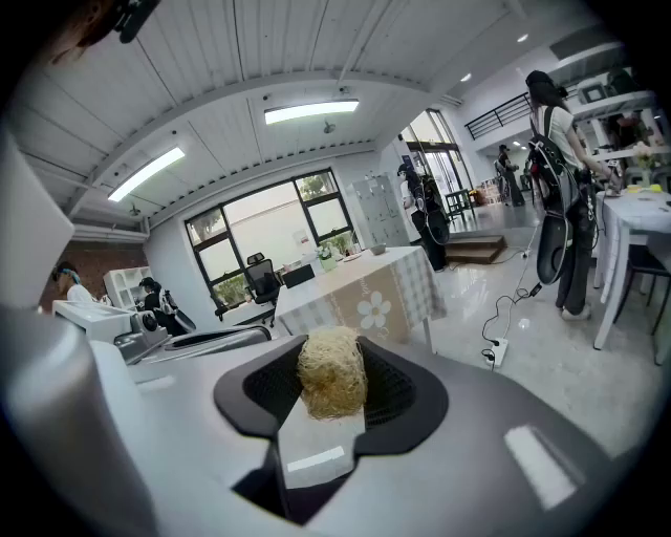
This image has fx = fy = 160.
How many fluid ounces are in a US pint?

16 fluid ounces

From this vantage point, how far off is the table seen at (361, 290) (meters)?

0.69 m

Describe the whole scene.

A wide-angle view shows a bright room with a white ceiling, large windows and a shiny pale floor. Several people wearing dark backpack-like gear stand or work around tables, and one table in the middle has a checked cloth with a white flower on it. In the foreground, a black gripper is over a smooth grey surface with a tan, stringy clump between its jaws.

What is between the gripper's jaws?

A tan, fibrous clump

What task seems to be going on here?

The gripper seems to be picking up or carrying a bundle of tan, stringy material.

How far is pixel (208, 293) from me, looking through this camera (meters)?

2.83 m

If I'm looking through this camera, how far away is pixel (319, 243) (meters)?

3.49 m

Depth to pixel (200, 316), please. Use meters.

2.59 m

